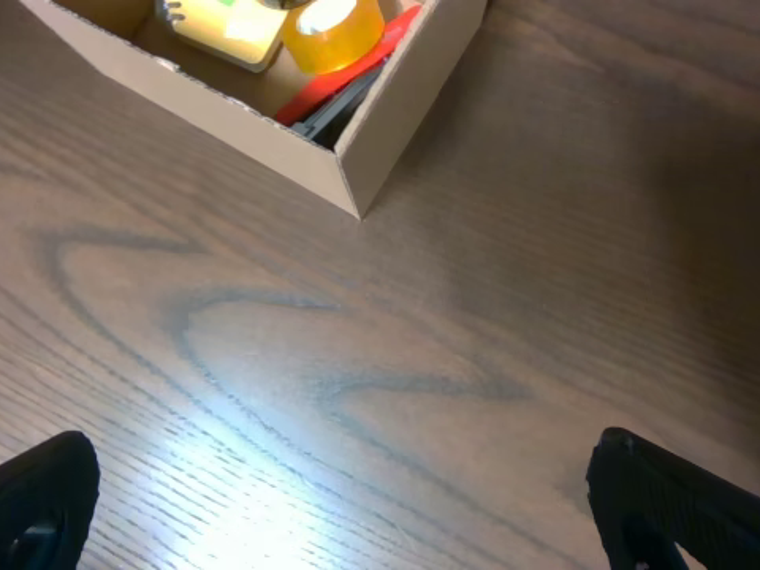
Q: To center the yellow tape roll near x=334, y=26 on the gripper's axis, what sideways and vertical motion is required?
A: left by 2 millimeters, up by 82 millimeters
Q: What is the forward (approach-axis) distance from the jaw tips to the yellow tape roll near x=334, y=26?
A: 215 millimeters
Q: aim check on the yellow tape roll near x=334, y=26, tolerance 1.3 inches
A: no
